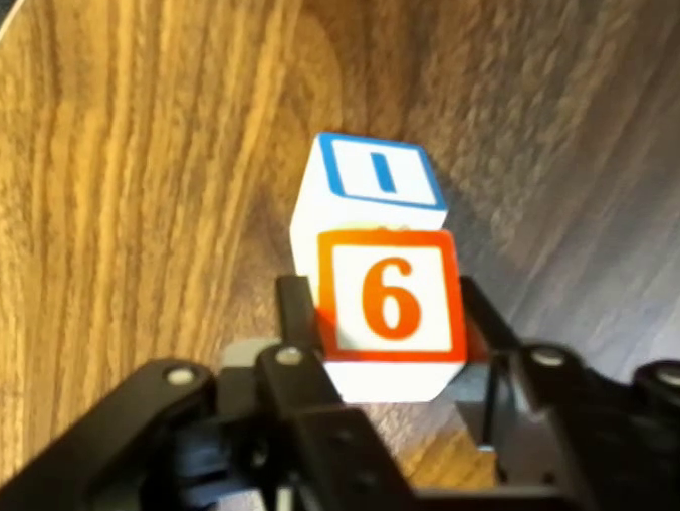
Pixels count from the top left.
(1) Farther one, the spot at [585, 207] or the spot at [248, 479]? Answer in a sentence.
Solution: The spot at [585, 207] is farther.
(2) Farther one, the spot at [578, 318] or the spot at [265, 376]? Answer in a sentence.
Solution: The spot at [578, 318] is farther.
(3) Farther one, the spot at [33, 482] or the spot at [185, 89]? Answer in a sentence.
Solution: The spot at [185, 89] is farther.
